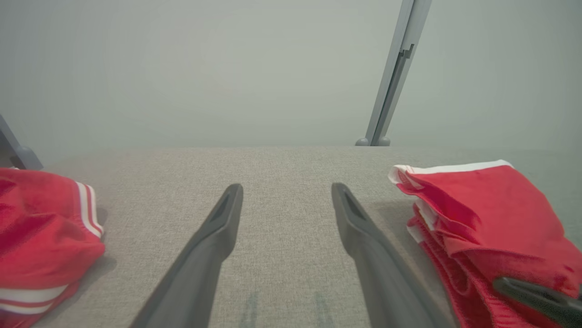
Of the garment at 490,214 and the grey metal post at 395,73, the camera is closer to the garment.
